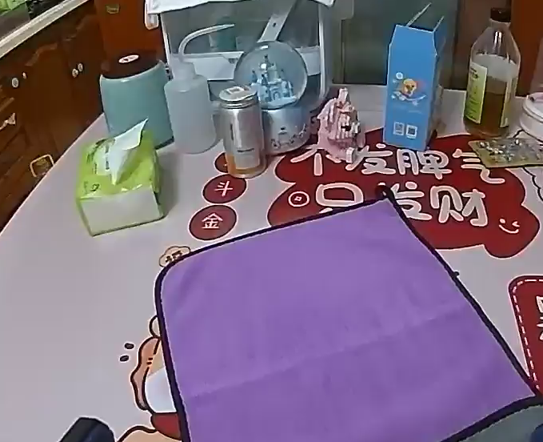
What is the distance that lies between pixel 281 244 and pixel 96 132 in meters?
0.459

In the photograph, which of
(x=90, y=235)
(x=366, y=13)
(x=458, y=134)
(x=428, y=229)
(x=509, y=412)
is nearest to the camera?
(x=509, y=412)

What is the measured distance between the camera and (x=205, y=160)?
2.273ft

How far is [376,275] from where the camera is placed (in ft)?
1.582

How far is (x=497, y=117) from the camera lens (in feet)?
2.167

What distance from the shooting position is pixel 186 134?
0.697 meters

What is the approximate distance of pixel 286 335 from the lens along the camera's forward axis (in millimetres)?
434

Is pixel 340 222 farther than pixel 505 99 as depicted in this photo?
No

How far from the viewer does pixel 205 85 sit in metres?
0.667

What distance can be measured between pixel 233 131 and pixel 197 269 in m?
0.193

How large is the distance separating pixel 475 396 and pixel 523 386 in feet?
0.154

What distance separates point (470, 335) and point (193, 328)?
10.14 inches

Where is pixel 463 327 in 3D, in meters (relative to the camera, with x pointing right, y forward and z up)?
(0.176, 0.420, -0.096)

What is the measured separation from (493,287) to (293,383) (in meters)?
0.228

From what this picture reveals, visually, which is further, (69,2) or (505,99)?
(69,2)

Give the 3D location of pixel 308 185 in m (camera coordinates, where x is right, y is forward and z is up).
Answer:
(0.046, 0.621, 0.045)

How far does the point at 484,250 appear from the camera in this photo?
505mm

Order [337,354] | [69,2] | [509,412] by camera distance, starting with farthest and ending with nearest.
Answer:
[69,2], [337,354], [509,412]

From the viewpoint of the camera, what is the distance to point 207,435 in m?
0.362

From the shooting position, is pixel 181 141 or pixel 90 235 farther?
pixel 181 141

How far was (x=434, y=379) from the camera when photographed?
15.00 inches

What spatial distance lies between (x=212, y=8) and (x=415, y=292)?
504 mm

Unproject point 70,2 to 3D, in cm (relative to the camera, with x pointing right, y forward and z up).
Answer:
(-87.0, 185.3, 95.4)
